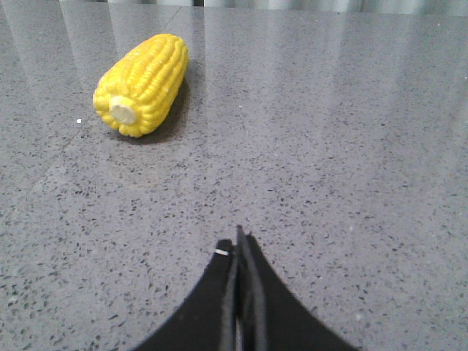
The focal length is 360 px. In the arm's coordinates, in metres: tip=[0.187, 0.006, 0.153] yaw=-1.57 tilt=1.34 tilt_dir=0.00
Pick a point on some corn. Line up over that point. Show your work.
Corn: at (134, 96)
Spot straight below the gripper: (242, 346)
Error right in the picture ≈ -0.069 m
Error up in the picture ≈ 0.149 m
Picture right, in the arm's axes = (cos(yaw), sin(yaw)) = (cos(-1.57), sin(-1.57)) = (0.001, -1.000)
Picture up, in the arm's axes = (-sin(yaw), cos(yaw)) = (1.000, 0.001)
Move = error right · picture right + error up · picture up = -0.069 · (0.001, -1.000) + 0.149 · (1.000, 0.001) = (0.149, 0.069) m
Goal = tip + move = (0.187, 0.006) + (0.149, 0.069) = (0.336, 0.075) m
Distance to move = √(0.149² + 0.069²) = 0.164 m
Lined up before the move (within 0.02 m)? 0.164 ≥ 0.02, so no
